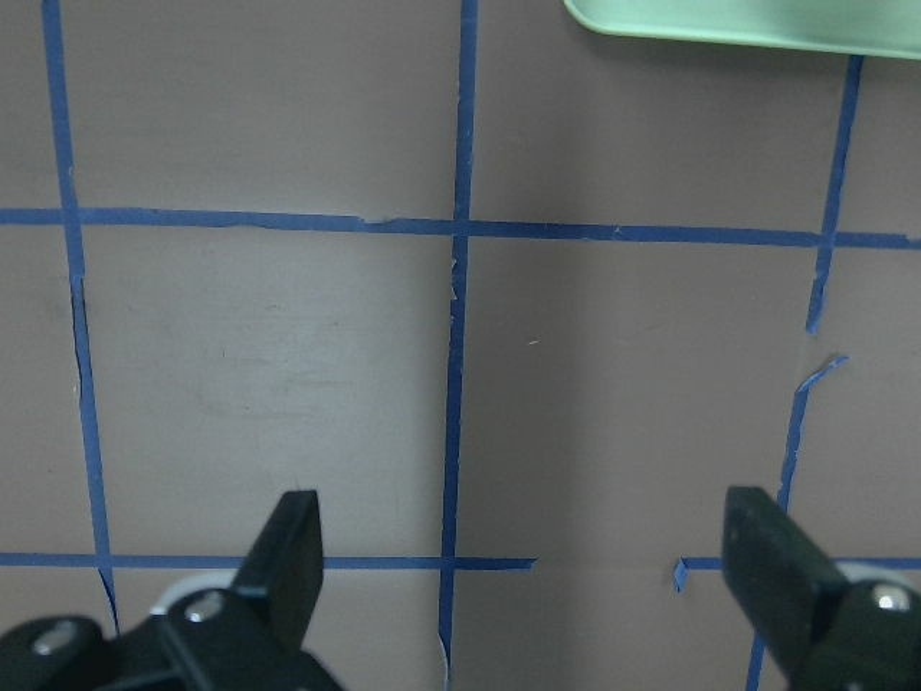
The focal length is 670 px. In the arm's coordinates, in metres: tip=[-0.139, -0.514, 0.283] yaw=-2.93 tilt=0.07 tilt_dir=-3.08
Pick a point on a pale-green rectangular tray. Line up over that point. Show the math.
Pale-green rectangular tray: at (861, 28)
Where the gripper would land: (468, 309)
Offset right in the picture ≈ 0.241 m
Offset up in the picture ≈ 0.167 m
Picture right, in the arm's axes = (cos(yaw), sin(yaw)) = (cos(-2.93), sin(-2.93)) = (-0.978, -0.210)
Picture up, in the arm's axes = (-sin(yaw), cos(yaw)) = (0.210, -0.978)
Move = offset right × picture right + offset up × picture up = 0.241 × (-0.978, -0.210) + 0.167 × (0.210, -0.978) = (-0.201, -0.214) m
Goal = tip + move = (-0.139, -0.514) + (-0.201, -0.214) = (-0.340, -0.728) m
Length of the move = √((-0.201)² + (-0.214)²) = 0.294 m
Lined up already (within 0.02 m)? 0.294 ≥ 0.02, so no
